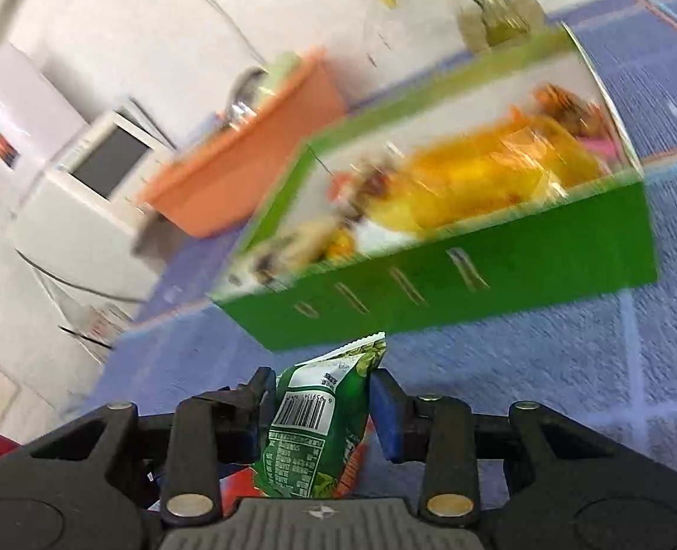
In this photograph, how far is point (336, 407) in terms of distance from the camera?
0.424ft

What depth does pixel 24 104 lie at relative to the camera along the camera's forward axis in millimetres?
624

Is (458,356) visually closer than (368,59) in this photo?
Yes

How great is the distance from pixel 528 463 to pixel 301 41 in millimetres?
672

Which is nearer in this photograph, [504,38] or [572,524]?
[572,524]

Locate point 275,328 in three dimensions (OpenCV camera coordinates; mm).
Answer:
(-43, 37, 303)

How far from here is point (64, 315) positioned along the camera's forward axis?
1.001m

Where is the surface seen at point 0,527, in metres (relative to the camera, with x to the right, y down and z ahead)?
(-0.046, 0.035, 0.040)

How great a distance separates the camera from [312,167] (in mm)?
416

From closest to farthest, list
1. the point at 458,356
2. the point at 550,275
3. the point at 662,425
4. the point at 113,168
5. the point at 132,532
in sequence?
the point at 132,532
the point at 662,425
the point at 550,275
the point at 458,356
the point at 113,168

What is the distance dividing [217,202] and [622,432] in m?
0.509

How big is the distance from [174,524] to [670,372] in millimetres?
188

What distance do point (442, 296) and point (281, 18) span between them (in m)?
0.554

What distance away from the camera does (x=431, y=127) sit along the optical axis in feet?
1.195

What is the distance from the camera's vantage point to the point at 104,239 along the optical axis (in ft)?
2.378

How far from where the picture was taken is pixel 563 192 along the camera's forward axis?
6.54 inches

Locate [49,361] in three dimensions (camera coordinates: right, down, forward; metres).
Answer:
(-0.731, 0.224, 0.942)

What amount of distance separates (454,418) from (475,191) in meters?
0.122

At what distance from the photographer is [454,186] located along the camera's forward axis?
0.605 ft

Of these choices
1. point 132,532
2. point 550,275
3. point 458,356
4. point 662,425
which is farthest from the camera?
point 458,356

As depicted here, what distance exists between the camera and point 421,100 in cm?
34.9

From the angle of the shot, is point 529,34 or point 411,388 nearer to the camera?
point 411,388

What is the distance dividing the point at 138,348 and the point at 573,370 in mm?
493
